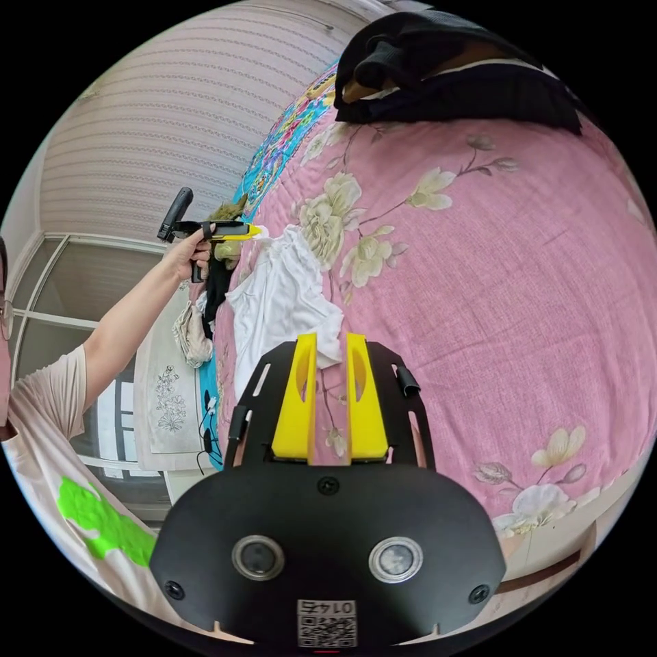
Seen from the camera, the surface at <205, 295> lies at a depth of 103 centimetres.
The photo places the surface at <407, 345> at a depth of 16 centimetres.
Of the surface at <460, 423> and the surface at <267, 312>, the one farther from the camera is the surface at <267, 312>.
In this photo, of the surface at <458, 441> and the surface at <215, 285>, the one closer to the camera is the surface at <458, 441>.
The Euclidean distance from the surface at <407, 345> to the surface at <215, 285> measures 94 centimetres.
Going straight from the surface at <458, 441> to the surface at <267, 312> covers 38 centimetres.
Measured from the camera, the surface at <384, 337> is 18 centimetres away.
